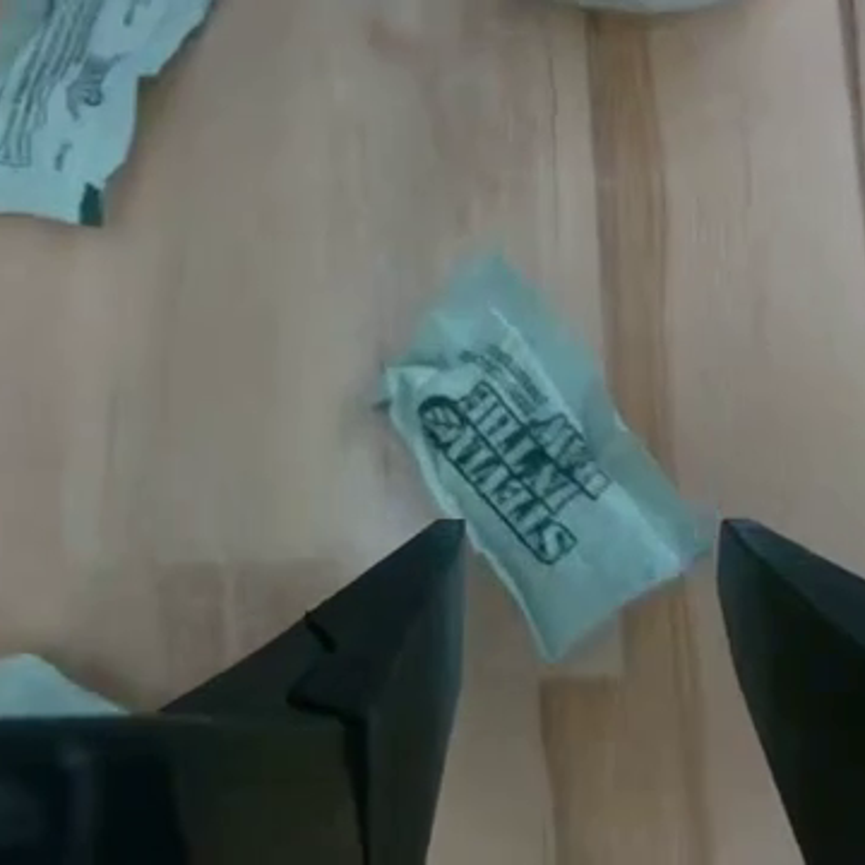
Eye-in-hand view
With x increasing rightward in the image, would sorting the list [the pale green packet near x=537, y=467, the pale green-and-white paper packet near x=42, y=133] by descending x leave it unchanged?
yes
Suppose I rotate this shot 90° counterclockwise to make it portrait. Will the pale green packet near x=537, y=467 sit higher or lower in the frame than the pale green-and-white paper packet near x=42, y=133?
higher
